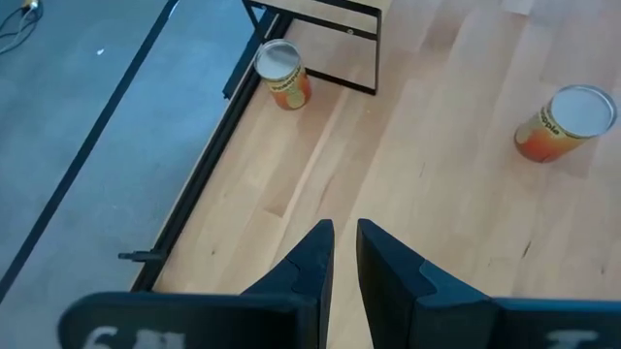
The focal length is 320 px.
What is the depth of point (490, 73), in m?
0.497
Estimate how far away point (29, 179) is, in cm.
162.9
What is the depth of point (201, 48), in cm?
166.7
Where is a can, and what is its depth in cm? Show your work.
Position in the image: (576, 116)
Edge pixels: (551, 99), (577, 146)
Size in the image = sqrt((577 - 551)**2 + (146 - 99)**2) = 54 px
Physical size ~ 6.7 cm
Depth = focal length * physical size / size in the image = 320 * 6.7 / 54 = 39.7 cm
